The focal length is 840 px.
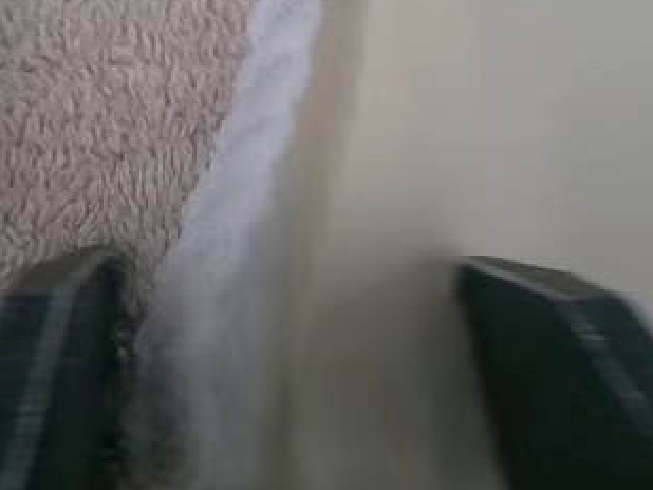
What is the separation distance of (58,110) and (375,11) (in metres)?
0.045

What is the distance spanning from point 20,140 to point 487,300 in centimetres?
5.7

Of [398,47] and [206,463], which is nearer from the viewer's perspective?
[206,463]

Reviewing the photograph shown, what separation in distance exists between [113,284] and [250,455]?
0.079 feet

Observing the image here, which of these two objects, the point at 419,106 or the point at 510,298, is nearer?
the point at 510,298

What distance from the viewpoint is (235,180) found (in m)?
0.096

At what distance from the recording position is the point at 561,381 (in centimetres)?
7.9

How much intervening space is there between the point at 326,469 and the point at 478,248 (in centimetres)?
3.4

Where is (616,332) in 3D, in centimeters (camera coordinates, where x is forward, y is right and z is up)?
(7.7, 2.5, -0.7)

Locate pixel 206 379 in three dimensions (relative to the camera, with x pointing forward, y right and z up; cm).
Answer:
(8.8, -1.3, -1.4)

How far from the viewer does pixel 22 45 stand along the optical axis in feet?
0.327

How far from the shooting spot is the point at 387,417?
0.334ft

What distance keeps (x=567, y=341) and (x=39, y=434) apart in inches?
1.83

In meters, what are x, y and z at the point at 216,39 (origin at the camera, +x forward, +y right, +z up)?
(0.102, -0.014, 0.026)

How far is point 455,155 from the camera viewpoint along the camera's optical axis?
11.2 centimetres

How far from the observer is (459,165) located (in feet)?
0.366

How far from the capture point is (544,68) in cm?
11.4

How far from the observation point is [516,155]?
0.112m

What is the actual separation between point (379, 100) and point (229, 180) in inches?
1.06

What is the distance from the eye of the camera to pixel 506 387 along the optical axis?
0.088 metres
